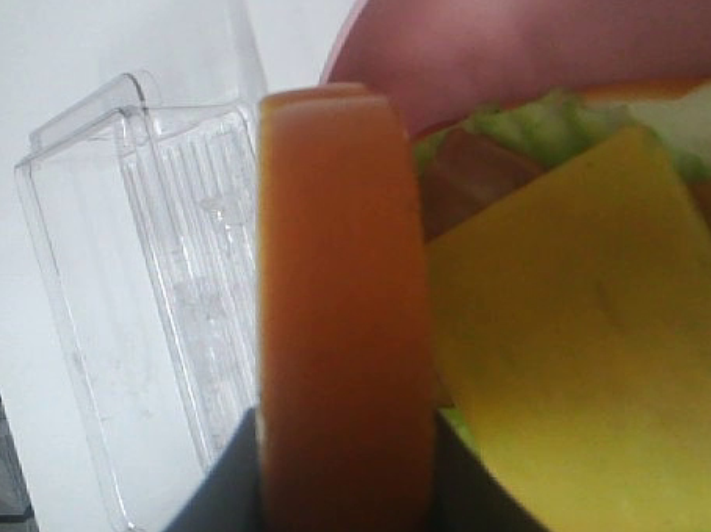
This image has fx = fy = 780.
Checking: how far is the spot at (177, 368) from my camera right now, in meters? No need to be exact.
Roughly 0.40 meters from the viewpoint.
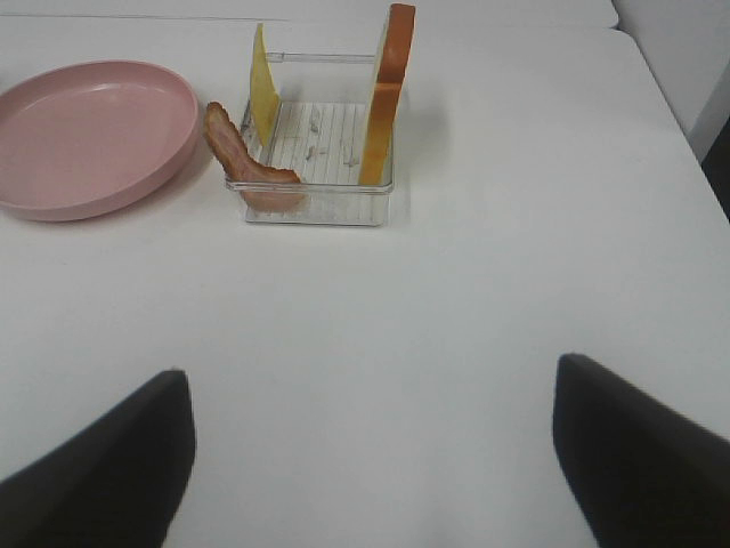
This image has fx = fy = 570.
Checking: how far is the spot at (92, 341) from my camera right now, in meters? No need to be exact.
Roughly 0.41 meters from the viewpoint.
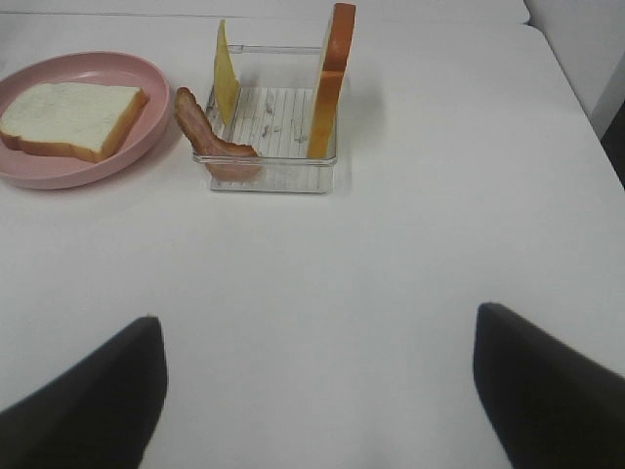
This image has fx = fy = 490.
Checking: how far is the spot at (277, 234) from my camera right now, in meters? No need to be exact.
Roughly 0.44 meters from the viewpoint.
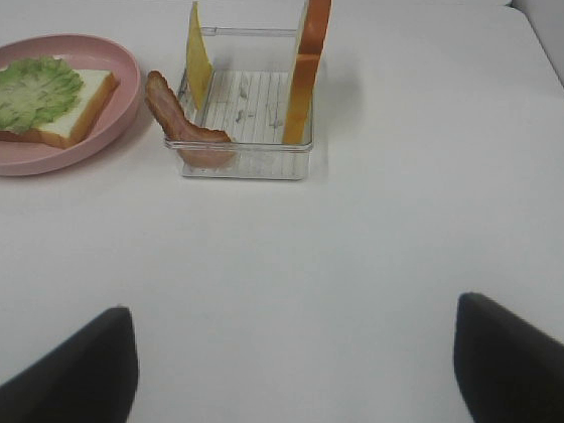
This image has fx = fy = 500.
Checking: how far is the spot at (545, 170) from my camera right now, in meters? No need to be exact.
Roughly 0.48 meters from the viewpoint.
